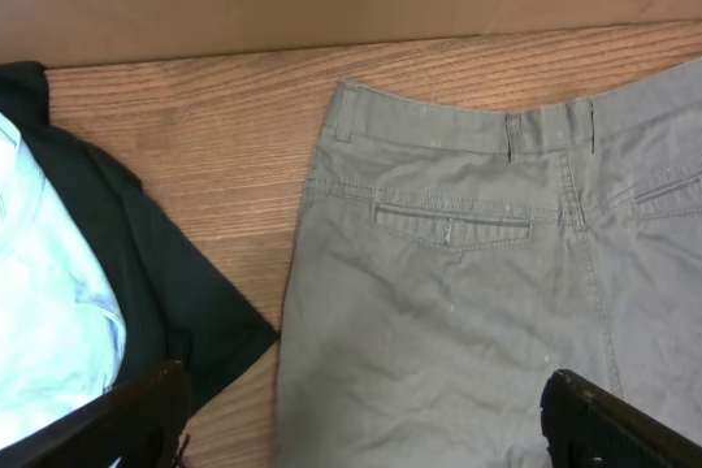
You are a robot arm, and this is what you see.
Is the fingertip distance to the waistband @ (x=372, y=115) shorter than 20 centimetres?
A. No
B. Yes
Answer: A
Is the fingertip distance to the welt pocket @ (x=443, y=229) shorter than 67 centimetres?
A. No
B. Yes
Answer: B
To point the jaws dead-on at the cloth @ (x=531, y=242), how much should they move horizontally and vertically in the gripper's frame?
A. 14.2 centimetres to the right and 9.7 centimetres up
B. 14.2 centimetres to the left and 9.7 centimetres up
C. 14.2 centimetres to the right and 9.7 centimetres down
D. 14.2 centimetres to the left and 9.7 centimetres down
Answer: C
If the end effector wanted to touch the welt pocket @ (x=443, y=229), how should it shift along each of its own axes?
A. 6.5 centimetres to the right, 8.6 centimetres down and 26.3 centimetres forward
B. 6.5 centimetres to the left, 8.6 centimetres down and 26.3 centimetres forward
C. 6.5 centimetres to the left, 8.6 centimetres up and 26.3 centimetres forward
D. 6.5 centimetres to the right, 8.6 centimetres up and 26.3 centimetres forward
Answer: A
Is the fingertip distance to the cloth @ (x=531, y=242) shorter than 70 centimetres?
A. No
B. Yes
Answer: B
